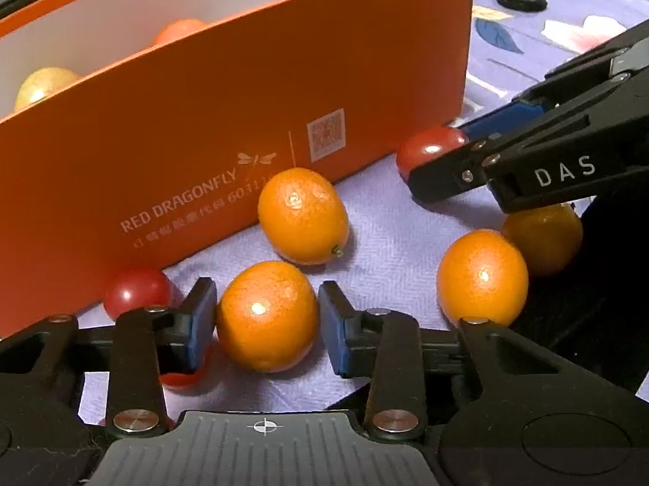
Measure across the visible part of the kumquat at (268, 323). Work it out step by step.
Physical size ≈ 3.9 cm
Edges: (268, 260), (268, 373)
Size in pixels = 373 − 260 = 113 px
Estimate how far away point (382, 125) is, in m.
0.214
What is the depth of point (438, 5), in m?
0.185
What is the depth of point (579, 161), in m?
0.110
